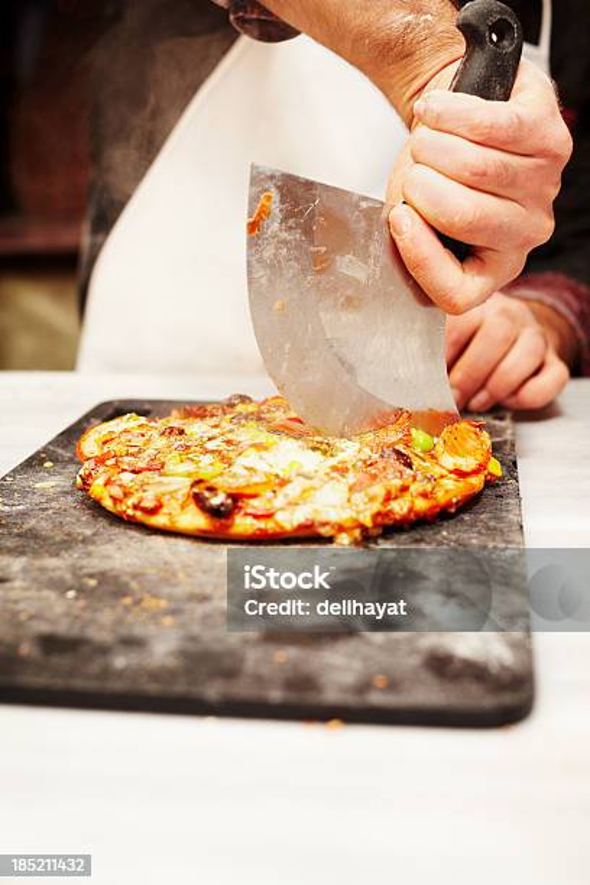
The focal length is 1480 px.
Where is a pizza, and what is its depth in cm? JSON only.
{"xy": [276, 473], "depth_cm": 59.5}
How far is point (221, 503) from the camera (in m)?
0.569
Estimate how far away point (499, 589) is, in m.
0.539
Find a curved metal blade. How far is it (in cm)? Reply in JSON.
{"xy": [340, 308], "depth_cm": 62.8}
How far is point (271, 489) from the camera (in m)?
0.583
